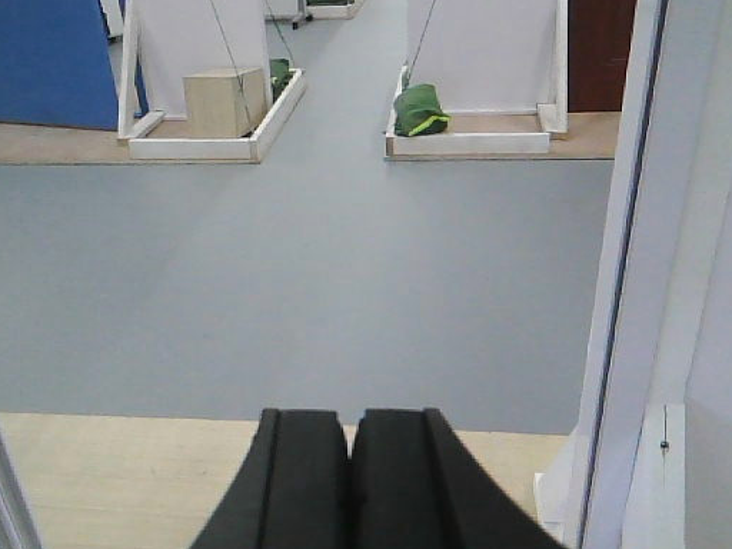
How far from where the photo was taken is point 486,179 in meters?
2.604

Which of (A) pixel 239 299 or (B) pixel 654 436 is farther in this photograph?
(A) pixel 239 299

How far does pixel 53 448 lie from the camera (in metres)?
1.430

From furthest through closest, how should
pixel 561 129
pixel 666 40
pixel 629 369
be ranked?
pixel 561 129, pixel 629 369, pixel 666 40

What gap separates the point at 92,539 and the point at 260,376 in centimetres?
50.9

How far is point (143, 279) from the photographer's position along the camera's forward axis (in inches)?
80.45

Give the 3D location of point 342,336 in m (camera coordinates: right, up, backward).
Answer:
(-0.058, -0.153, -1.749)

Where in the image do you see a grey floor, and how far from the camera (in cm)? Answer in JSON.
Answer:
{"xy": [266, 282], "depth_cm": 199.8}

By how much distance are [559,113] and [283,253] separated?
1422mm

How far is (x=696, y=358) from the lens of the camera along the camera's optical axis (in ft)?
1.911

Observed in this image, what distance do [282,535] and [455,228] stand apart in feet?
7.245

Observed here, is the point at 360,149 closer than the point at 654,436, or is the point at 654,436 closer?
the point at 654,436

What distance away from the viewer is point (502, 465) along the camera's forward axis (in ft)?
4.402

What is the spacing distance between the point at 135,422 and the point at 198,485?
0.250 metres

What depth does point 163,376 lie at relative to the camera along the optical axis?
163.1 centimetres

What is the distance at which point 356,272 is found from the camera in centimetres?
203.4

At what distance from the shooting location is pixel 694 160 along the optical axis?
0.499 meters

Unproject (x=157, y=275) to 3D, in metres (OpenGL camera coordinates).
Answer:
(-0.608, -0.001, -2.066)
